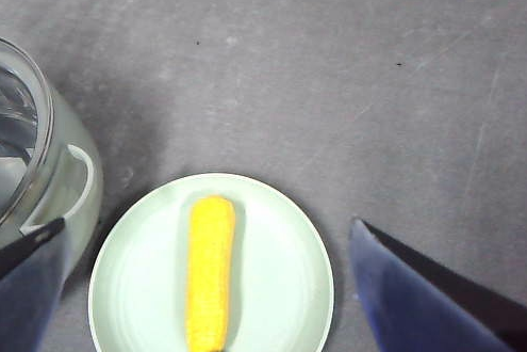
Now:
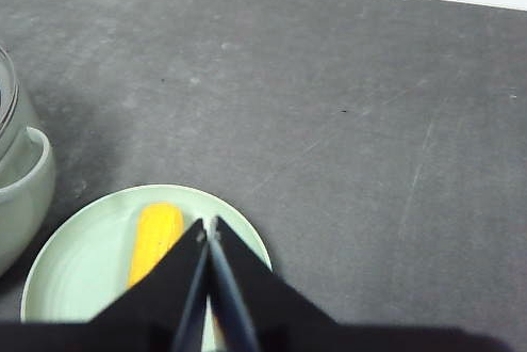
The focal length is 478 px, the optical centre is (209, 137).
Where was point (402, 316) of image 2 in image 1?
hidden
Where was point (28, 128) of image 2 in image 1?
[69, 146]
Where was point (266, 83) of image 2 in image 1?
[310, 37]
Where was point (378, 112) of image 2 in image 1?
[437, 62]
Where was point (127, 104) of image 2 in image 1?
[163, 75]
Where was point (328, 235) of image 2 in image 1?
[385, 213]
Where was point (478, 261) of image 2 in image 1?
out of view
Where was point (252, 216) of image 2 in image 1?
[305, 196]
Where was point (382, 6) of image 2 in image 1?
out of view
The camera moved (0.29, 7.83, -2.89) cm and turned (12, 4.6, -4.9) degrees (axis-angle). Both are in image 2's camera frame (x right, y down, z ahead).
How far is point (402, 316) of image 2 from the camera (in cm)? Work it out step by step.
In image 1: hidden, so can't triangulate
Depth ≈ 39.0 cm
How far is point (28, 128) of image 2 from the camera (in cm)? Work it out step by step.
In image 1: (69, 146)
Lens distortion: small
With the camera's turn undone = (69, 146) rotated by (-12, -4.6, 4.9) degrees = (17, 235)
Parallax in y = 235 − 128 = 107 px
Pixels from centre = 235 − 137 = 98 px
Depth = (focal length × move down − pixels from centre × move ahead) ÷ parallax = (478 × 7.83 − 98 × (-2.89)) ÷ 107 = (3742.74 − (-283.22)) ÷ 107 = 4025.96 ÷ 107 = 37.6 cm
